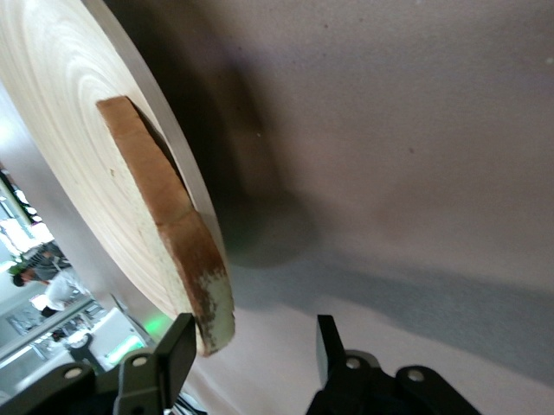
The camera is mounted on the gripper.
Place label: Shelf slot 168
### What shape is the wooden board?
The wooden board looks round, with a curved edge.

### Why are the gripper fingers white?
They're black, not white.

### From this vantage point, how far off is the spot at (386, 94) in inches?
Close to 4.4in.

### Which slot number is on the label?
The label gives shelf slot 168.

### quick q: the plate at (61, 130) farther from cam than the spot at (106, 104)? (yes/no)
yes

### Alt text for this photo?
A brown, bread-like piece rests on a round wooden board above black gripper fingers.

